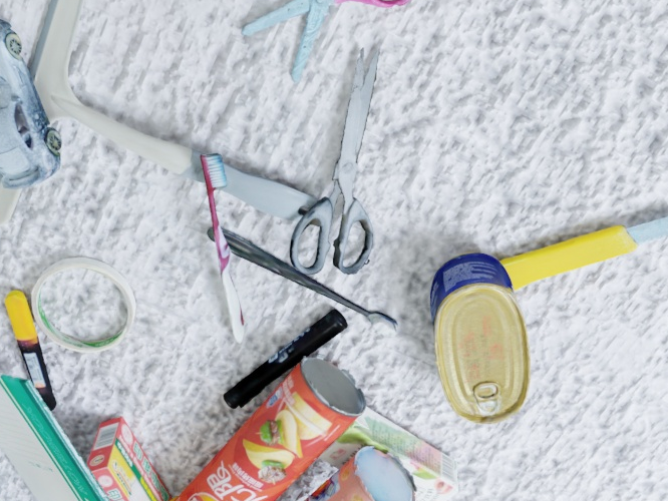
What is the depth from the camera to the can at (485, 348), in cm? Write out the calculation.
Edges: (471, 253), (490, 422)
Real size across the line of sight ≈ 13.9 cm
Size in pixels = sqrt((490 - 471)^2 + (422 - 253)^2) = 170 px
Focal length ≈ 920 px
Depth = focal length * real size / size in pixels = 920 * 13.9 / 170 = 75.2 cm
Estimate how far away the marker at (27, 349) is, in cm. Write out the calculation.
Edges: (15, 289), (49, 409)
Real size across the line of sight ≈ 10.8 cm
Size in pixels = sqrt((49 - 15)^2 + (409 - 289)^2) = 125 px
Depth = focal length * real size / size in pixels = 920 * 10.8 / 125 = 79.5 cm
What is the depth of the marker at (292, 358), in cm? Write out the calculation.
Edges: (227, 405), (343, 315)
Real size across the line of sight ≈ 12.7 cm
Size in pixels = sqrt((343 - 227)^2 + (405 - 315)^2) = 147 px
Depth = focal length * real size / size in pixels = 920 * 12.7 / 147 = 79.5 cm
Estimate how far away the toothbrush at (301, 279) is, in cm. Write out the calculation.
Edges: (225, 238), (394, 329)
Real size across the line of sight ≈ 15.8 cm
Size in pixels = sqrt((394 - 225)^2 + (329 - 238)^2) = 192 px
Depth = focal length * real size / size in pixels = 920 * 15.8 / 192 = 75.7 cm
